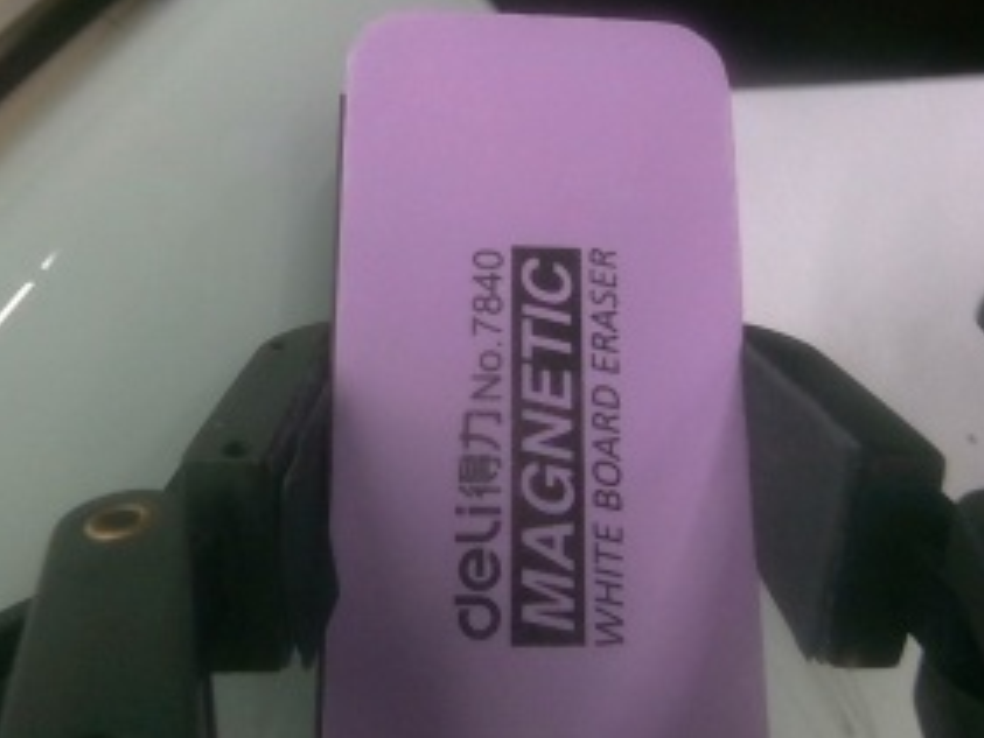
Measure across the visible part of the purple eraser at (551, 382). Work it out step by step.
Actual size: about 4.3 cm
Opposite edges: (334, 382), (737, 382)
Apparent size = 737 - 334 = 403 px
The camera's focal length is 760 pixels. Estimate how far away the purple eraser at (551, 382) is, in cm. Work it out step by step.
Depth = focal length * actual size / apparent size = 760 * 4.3 / 403 = 8.1 cm
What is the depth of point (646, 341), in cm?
8.0
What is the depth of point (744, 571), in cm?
7.8
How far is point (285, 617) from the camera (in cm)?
6.7
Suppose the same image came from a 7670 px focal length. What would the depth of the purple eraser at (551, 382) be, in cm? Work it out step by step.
Depth = focal length * actual size / apparent size = 7670 * 4.3 / 403 = 81.8 cm
